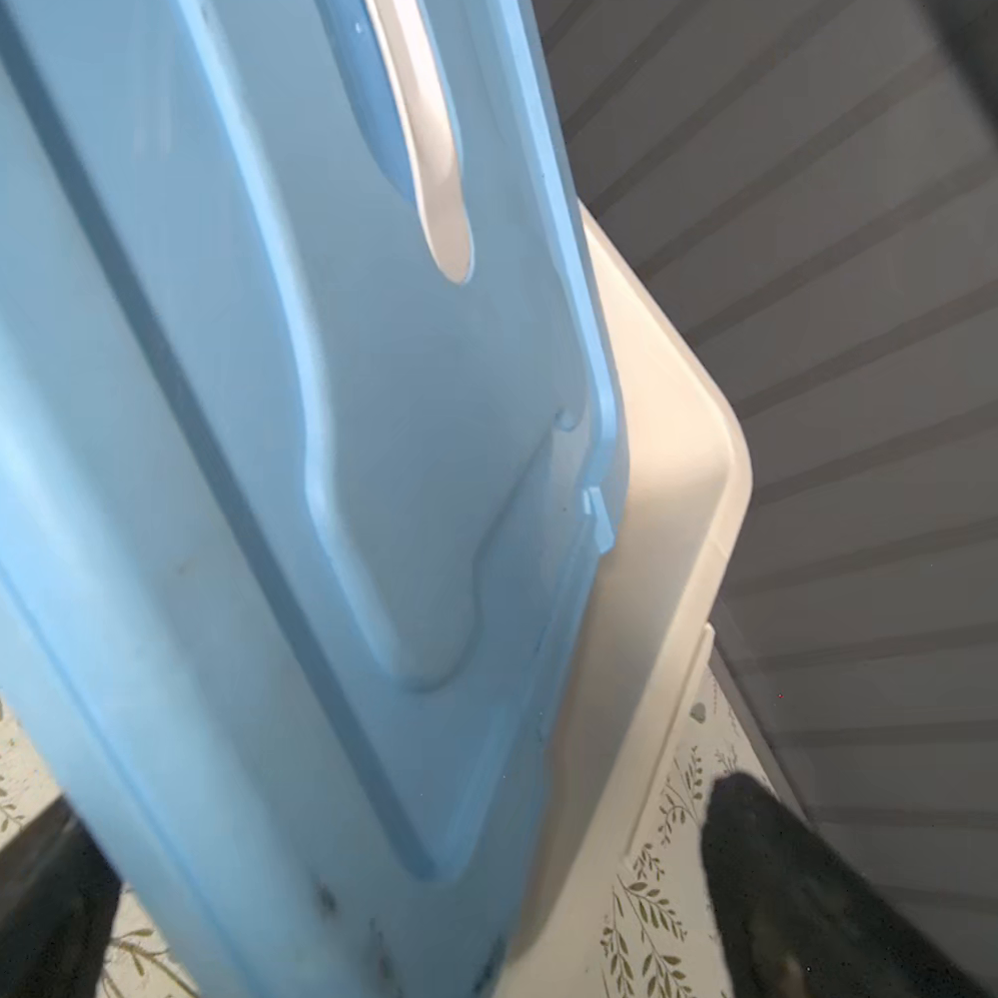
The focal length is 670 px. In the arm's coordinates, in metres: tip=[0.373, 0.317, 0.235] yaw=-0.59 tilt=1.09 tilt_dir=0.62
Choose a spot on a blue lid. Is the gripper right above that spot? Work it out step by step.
Blue lid: pixel (111, 118)
Where the gripper would land: (84, 825)
Offset right in the image ≈ -0.059 m, after correcting for the viewing angle (in raw pixels, the point is right of the landing spot)
Offset up in the image ≈ 0.065 m
Image right, in the arm's axes = (cos(yaw), sin(yaw)) = (cos(-0.59), sin(-0.59)) = (0.831, -0.556)
Image up, in the arm's axes = (-sin(yaw), cos(yaw)) = (0.556, 0.831)
Move = offset right · image right + offset up · image up = -0.059 · (0.831, -0.556) + 0.065 · (0.556, 0.831) = (-0.013, 0.087) m
Target = tip + move = (0.373, 0.317) + (-0.013, 0.087) = (0.360, 0.404) m
Length of the move = √((-0.013)² + 0.087²) = 0.088 m
Lined up (within 0.02 m)? 0.088 ≥ 0.02, so no
